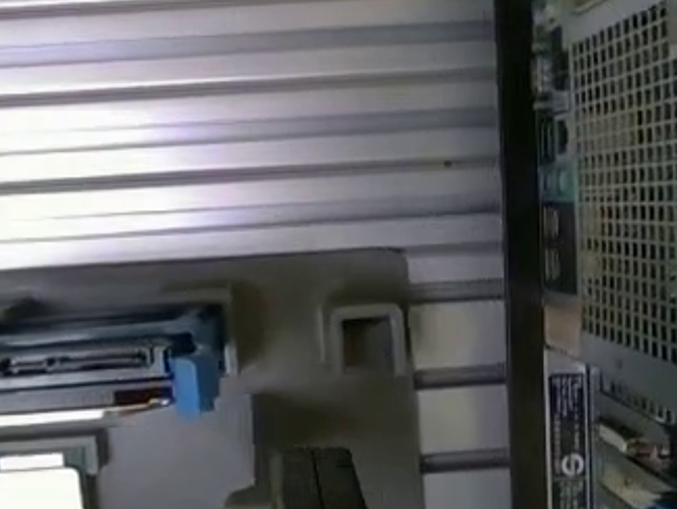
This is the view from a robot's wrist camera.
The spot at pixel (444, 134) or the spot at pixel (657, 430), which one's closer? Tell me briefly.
Should be the spot at pixel (657, 430).
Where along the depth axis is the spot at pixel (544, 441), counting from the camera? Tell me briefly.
Looks like 37.4 cm.
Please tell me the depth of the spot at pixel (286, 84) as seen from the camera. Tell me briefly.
Estimated at 36.9 cm.
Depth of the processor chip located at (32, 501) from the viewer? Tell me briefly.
34.7 cm from the camera.
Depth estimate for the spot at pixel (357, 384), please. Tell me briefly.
Depth: 37.7 cm.
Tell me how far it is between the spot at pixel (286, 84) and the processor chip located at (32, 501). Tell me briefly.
It's about 21.5 cm.
